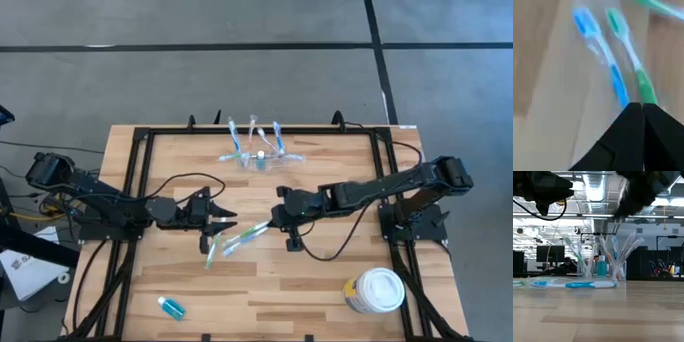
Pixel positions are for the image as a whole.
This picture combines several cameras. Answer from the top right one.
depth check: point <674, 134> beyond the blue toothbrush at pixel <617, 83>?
No
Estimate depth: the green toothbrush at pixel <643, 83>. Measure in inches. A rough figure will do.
11 inches
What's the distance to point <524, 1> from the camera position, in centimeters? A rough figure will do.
31 centimeters
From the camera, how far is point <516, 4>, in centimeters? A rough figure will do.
31 centimeters
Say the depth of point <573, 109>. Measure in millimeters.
270 millimeters
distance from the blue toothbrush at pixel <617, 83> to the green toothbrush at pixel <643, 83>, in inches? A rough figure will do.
1 inch
